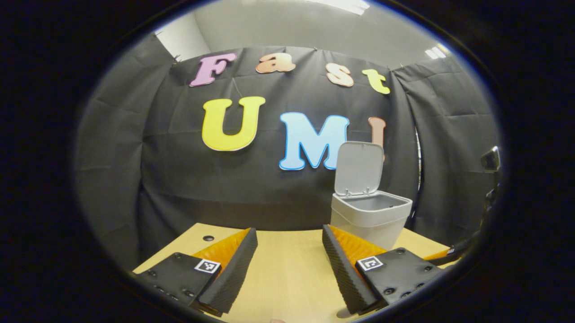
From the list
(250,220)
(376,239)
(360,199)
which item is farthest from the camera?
(250,220)

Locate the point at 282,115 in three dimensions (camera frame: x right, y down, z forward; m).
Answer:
(-0.023, -0.270, 0.648)

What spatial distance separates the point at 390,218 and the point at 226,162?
2.193 feet

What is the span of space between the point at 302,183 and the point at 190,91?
0.88 meters

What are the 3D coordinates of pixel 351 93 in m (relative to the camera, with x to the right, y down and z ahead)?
(0.372, -0.478, 0.685)

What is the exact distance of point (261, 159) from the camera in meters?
0.64

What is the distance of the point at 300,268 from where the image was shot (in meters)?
0.37

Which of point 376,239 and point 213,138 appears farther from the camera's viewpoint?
point 213,138

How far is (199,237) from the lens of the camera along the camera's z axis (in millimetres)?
499

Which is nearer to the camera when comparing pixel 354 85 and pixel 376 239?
pixel 376 239

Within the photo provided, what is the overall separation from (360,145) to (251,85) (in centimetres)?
63.5

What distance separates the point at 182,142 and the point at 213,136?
0.648 ft

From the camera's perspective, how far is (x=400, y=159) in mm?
640

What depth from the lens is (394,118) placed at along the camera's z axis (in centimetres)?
65.0

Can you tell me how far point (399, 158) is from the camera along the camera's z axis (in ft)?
2.10

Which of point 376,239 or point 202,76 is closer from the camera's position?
point 376,239

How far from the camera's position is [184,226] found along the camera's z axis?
1.969 feet

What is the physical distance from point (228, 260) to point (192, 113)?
32.02 inches

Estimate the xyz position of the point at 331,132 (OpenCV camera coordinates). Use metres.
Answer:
(0.218, -0.185, 0.667)

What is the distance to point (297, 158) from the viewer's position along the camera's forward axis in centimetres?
65.2

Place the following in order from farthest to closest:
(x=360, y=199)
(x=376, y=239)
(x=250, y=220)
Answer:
(x=250, y=220), (x=360, y=199), (x=376, y=239)

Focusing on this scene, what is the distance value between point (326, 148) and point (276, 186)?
12.39 inches

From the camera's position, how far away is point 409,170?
640 mm
